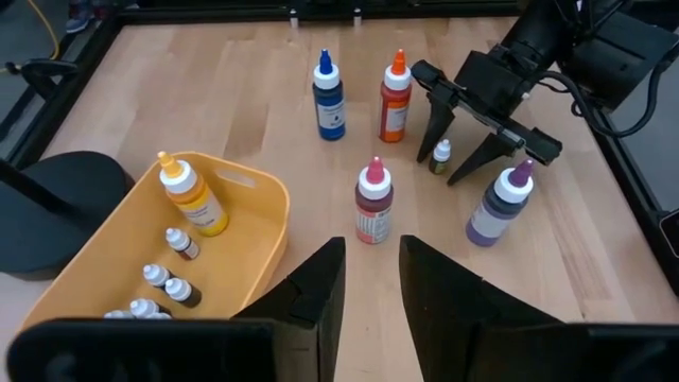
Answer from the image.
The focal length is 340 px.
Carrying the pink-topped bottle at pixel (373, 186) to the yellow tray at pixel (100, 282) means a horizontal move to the left in the frame.
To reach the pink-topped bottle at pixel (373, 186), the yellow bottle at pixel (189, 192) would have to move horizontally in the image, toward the right.
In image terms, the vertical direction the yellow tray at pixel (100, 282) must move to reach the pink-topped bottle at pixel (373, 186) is up.
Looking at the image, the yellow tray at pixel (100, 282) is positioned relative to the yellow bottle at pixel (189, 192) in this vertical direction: down.
